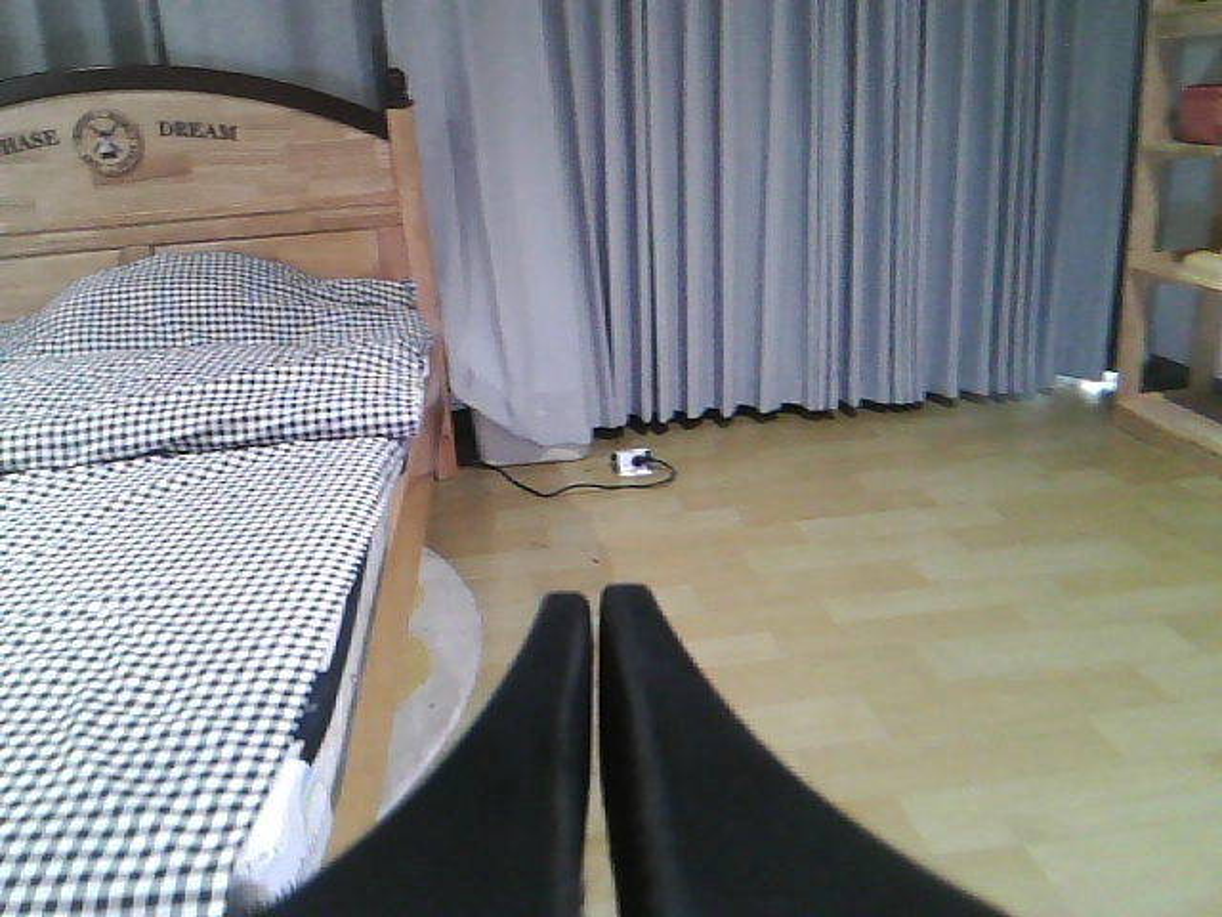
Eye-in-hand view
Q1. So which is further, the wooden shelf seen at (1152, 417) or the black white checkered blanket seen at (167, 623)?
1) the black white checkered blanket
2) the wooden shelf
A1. 2) the wooden shelf

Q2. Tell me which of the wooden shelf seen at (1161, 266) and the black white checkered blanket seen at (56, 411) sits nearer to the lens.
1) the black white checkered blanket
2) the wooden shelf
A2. 1) the black white checkered blanket

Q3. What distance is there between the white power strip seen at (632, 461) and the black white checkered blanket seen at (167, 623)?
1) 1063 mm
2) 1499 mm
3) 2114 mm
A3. 2) 1499 mm

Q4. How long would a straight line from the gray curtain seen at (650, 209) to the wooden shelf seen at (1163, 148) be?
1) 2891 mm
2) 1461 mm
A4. 2) 1461 mm

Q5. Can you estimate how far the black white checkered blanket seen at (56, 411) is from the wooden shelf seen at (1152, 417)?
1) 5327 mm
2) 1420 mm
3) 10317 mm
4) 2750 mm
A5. 4) 2750 mm

